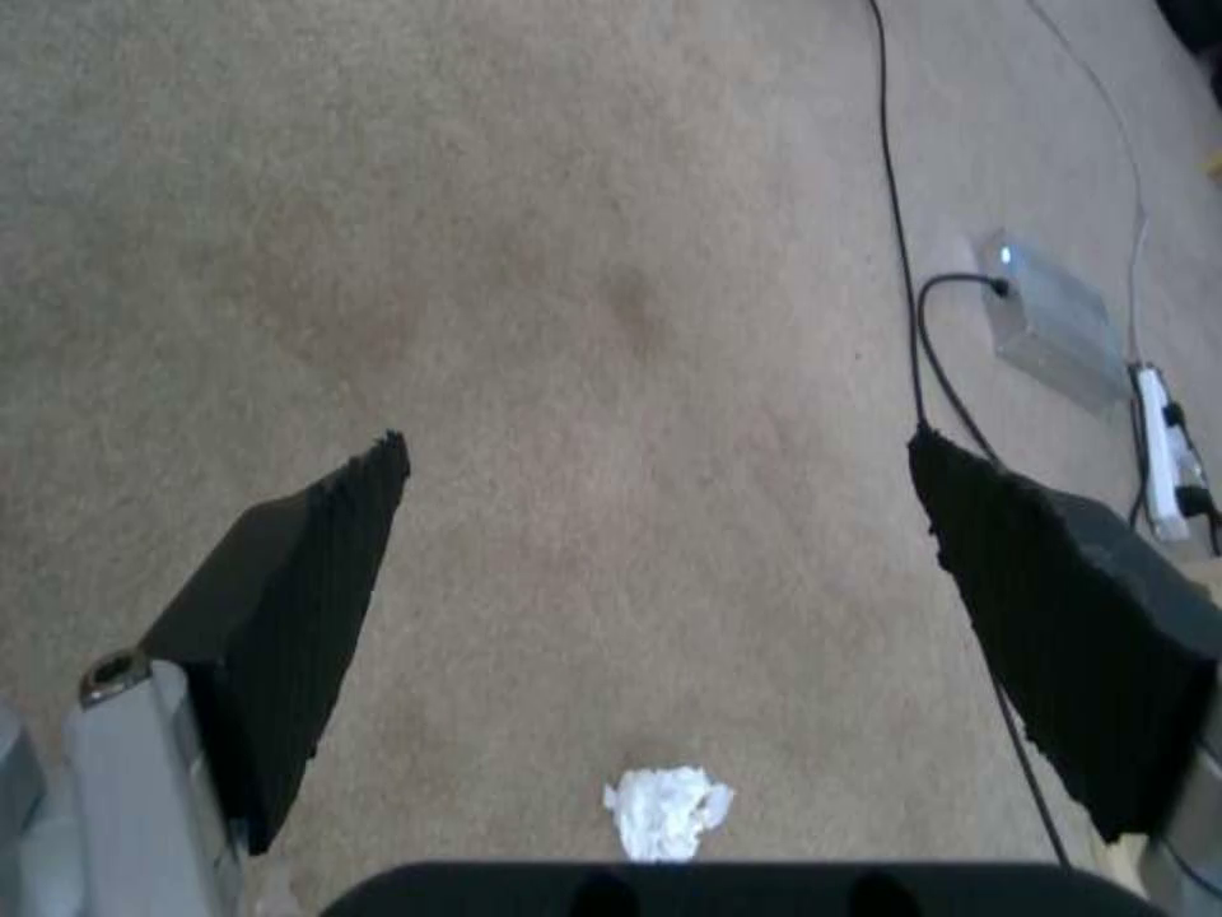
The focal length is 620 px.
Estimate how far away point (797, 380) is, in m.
0.599
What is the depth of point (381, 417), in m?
0.392
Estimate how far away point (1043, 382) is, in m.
0.855
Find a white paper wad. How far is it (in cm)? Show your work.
Pixel: (668, 811)
Opposite edges: (610, 813), (727, 813)
Span in the image = 727 - 610 = 117 px
Real span: about 7.2 cm
Distance = focal length * real span / span in the image = 620 * 7.2 / 117 = 38.2 cm
